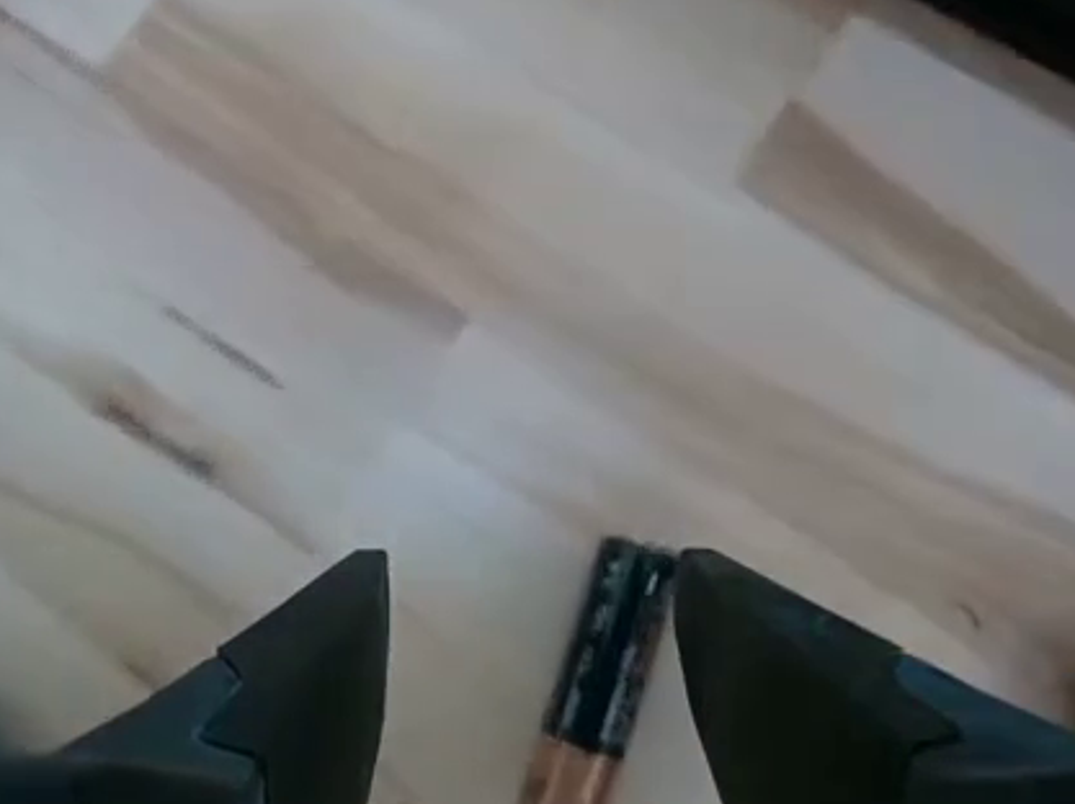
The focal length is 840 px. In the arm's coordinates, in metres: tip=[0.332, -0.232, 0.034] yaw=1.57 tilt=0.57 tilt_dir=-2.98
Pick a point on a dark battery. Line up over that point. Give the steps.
Dark battery: at (589, 715)
Spot straight below the gripper: (533, 591)
Gap right in the picture ≈ 0.009 m
Gap up in the picture ≈ -0.019 m
Picture right, in the arm's axes = (cos(yaw), sin(yaw)) = (cos(1.57), sin(1.57)) = (0.001, 1.000)
Picture up, in the arm's axes = (-sin(yaw), cos(yaw)) = (-1.000, 0.001)
Move = gap right × picture right + gap up × picture up = 0.009 × (0.001, 1.000) + (-0.019) × (-1.000, 0.001) = (0.019, 0.009) m
Target = tip + move = (0.332, -0.232) + (0.019, 0.009) = (0.351, -0.223) m
Length of the move = √(0.019² + 0.009²) = 0.021 m
Lined up before the move (within 0.02 m)? 0.021 ≥ 0.02, so no
